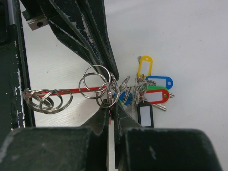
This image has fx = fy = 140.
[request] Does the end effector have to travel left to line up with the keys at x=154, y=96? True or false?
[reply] false
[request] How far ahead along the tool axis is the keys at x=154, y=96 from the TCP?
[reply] 0.043 m
